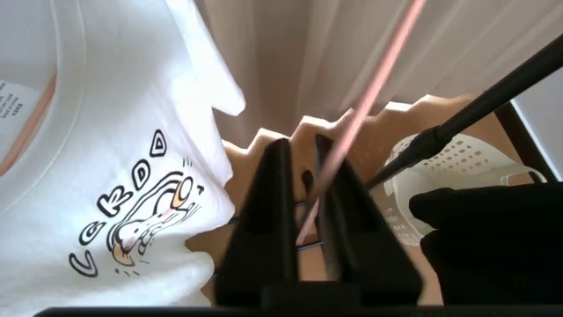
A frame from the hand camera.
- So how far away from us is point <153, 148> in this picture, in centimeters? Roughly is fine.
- ~29 cm
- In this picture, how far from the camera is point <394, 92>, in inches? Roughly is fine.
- ~46 in
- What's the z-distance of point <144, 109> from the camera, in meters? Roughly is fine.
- ~0.25 m
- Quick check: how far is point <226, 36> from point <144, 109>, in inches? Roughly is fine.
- ~16 in
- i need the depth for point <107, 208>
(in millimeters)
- ~283 mm
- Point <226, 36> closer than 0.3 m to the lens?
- Nope
